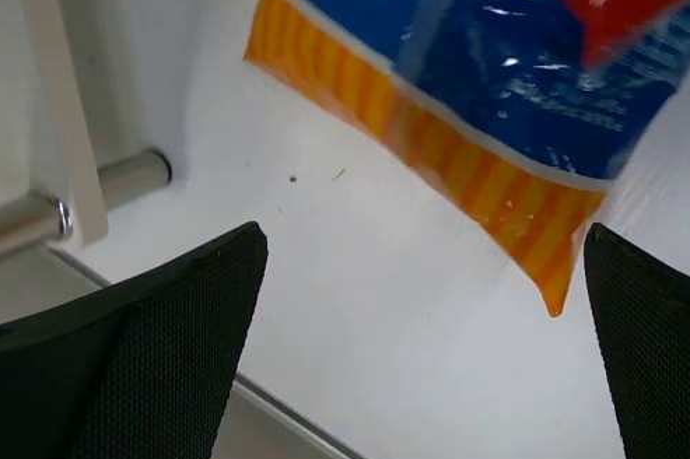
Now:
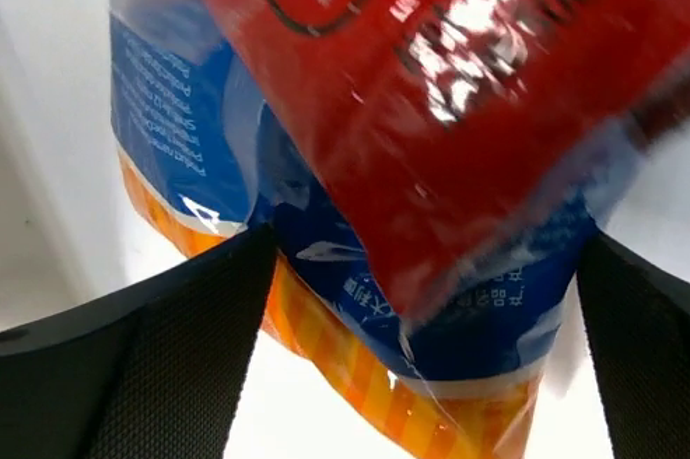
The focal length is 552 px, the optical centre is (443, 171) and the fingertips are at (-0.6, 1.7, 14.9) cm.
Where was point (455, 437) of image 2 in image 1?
[547, 224]
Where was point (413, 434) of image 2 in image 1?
[513, 224]
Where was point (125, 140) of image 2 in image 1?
out of view
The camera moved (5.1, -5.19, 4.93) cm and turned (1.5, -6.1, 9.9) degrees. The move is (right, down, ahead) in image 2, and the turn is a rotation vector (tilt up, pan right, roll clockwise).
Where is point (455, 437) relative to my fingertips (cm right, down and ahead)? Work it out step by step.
Same point in image 1: (547, 224)
Lens distortion: small
Without the rotation = (547, 224) rotated by (-1.5, 6.1, -9.9) degrees = (619, 216)
Disparity in y = 216 − 437 = -221 px
Pixels from centre = 216 − 171 = 45 px
Depth = (focal length × move down − pixels from centre × move ahead) ÷ disparity = (552 × (-5.19) − 45 × 4.93) ÷ (-221) = (-2864.88 − 221.85) ÷ (-221) = -3086.73 ÷ (-221) = 14.0 cm
Right of the camera = (x − centre x) × depth ÷ focal length = (455 − 443) × 14.0 ÷ 552 = 0.3 cm
Down from the camera = (y − centre y) × depth ÷ focal length = (437 − 171) × 14.0 ÷ 552 = 6.7 cm
From the fingertips = (right, down, depth) − fingertips = (0.3, 6.7, 14.0) − (-0.6, 1.7, 14.9) = (0.9, 5.0, -0.9) cm
Between the fingers? no
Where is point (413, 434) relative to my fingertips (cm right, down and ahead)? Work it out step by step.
Same point in image 1: (513, 224)
Lens distortion: small
Without the rotation = (513, 224) rotated by (-1.5, 6.1, -9.9) degrees = (583, 222)
Disparity in y = 222 − 434 = -212 px
Pixels from centre = 222 − 171 = 51 px
Depth = (focal length × move down − pixels from centre × move ahead) ÷ disparity = (552 × (-5.19) − 51 × 4.93) ÷ (-212) = (-2864.88 − 251.43) ÷ (-212) = -3116.31 ÷ (-212) = 14.7 cm
Right of the camera = (x − centre x) × depth ÷ focal length = (413 − 443) × 14.7 ÷ 552 = -0.8 cm
Down from the camera = (y − centre y) × depth ÷ focal length = (434 − 171) × 14.7 ÷ 552 = 7.0 cm
From the fingertips = (right, down, depth) − fingertips = (-0.8, 7.0, 14.7) − (-0.6, 1.7, 14.9) = (-0.2, 5.3, -0.2) cm
Between the fingers? no
